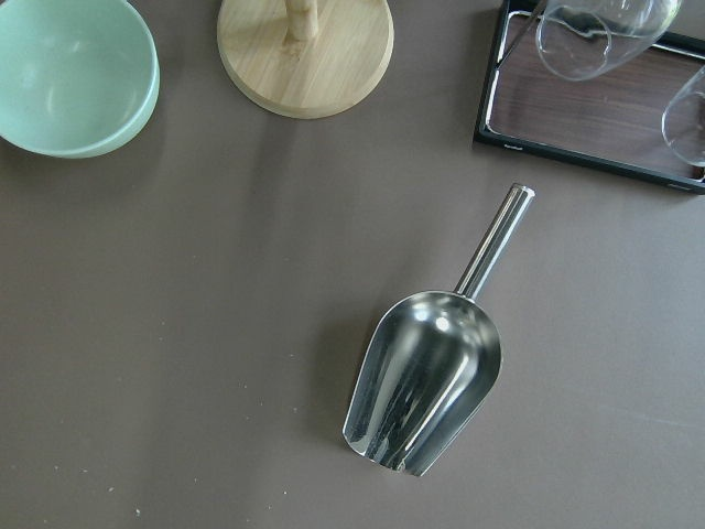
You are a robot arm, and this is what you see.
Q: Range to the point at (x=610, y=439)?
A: Approx. 16 in.
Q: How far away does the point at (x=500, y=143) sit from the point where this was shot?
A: Approx. 17 in.
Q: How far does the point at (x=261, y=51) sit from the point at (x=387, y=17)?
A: Approx. 4 in.
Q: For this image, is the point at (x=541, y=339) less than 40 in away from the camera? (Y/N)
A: Y.
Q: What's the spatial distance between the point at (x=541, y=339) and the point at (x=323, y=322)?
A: Approx. 7 in.
